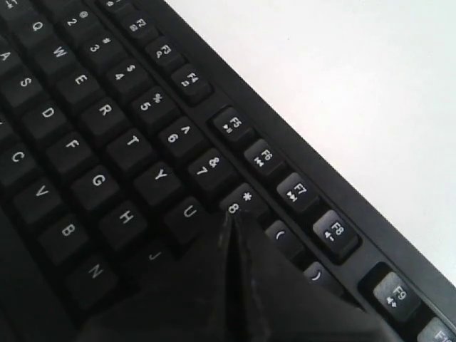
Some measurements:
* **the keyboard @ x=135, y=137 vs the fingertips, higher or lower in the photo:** higher
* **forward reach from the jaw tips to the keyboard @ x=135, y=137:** 33 millimeters
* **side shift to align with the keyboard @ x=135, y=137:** 38 millimeters left
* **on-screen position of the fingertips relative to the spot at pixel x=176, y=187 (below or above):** below
